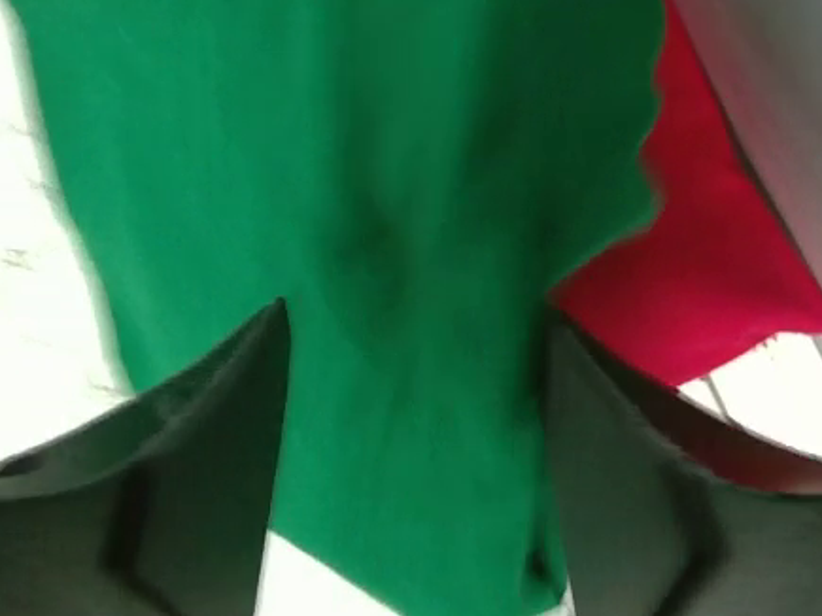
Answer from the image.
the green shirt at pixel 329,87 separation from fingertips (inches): 2.2
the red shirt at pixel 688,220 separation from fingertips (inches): 4.4
